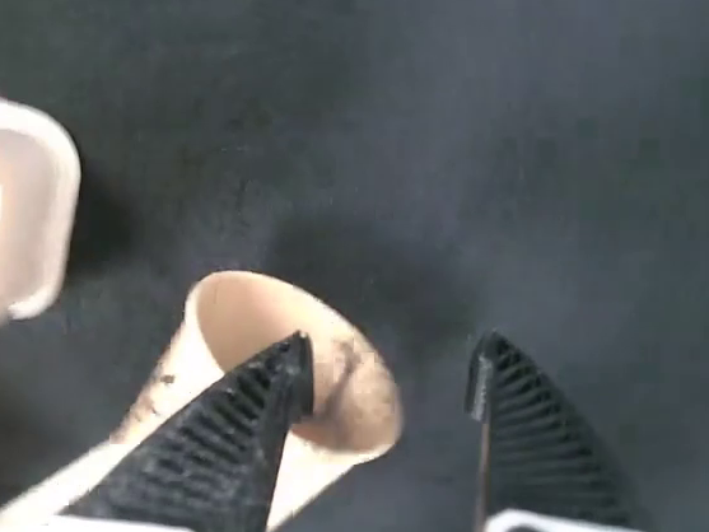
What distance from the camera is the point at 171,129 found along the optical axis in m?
0.188

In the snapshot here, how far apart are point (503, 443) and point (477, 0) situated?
136mm

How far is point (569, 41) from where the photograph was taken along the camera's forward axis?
0.592ft

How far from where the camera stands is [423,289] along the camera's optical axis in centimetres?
20.4

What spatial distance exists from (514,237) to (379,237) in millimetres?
46

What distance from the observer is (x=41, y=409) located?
21.6 cm

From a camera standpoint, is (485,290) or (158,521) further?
(485,290)

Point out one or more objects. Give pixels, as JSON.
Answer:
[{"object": "tilted cup", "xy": [233, 321]}]

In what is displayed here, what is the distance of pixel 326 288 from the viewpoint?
204 millimetres

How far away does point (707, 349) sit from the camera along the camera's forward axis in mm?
211

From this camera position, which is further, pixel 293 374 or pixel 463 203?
pixel 463 203

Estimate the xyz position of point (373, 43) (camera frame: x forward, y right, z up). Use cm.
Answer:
(18.1, 0.6, 6.9)

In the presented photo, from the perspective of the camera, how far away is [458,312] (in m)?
0.207

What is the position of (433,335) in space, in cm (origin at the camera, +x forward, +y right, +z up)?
(21.0, 2.9, -2.5)

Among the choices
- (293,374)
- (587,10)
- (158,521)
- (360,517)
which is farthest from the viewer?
(360,517)

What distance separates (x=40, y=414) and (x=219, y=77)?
14.2 cm

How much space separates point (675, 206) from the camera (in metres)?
0.195

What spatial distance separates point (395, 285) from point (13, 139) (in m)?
0.133
